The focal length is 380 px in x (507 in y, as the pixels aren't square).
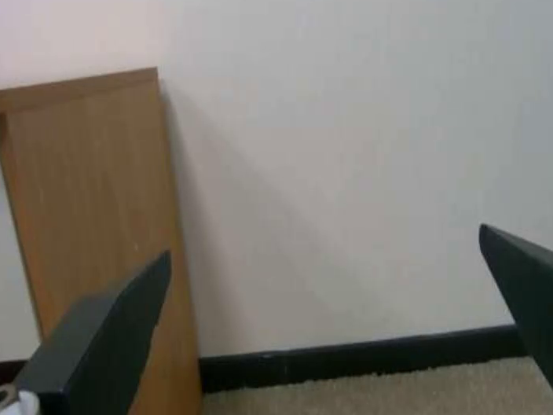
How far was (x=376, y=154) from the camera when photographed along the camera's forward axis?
0.62 m

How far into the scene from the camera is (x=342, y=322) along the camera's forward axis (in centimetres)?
69.8

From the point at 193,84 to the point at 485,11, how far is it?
1.485 ft

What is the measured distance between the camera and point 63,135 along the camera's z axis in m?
0.35

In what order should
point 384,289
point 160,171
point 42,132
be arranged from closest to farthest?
point 42,132, point 160,171, point 384,289

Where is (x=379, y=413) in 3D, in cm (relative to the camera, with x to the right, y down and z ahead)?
(17.7, 26.6, 64.6)

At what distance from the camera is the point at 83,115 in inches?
15.18

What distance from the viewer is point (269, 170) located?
63.2 cm

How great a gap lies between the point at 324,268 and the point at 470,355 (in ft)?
1.02

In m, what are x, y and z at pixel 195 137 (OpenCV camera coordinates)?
(-0.130, -0.085, 0.624)

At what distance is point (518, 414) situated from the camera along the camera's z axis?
1.994 feet

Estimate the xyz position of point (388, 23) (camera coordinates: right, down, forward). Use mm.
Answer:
(169, -208, 568)

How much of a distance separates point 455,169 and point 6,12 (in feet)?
2.37

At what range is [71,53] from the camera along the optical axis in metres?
0.60

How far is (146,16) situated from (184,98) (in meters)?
0.10

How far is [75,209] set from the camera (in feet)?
1.20

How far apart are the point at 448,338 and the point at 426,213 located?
0.641ft

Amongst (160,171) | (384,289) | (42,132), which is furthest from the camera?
(384,289)

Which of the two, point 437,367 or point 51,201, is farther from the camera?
point 437,367

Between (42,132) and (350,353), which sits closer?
(42,132)

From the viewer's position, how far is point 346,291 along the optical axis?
2.235 feet

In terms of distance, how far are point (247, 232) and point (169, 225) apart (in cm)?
13.0

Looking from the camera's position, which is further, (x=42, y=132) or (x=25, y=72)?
(x=25, y=72)
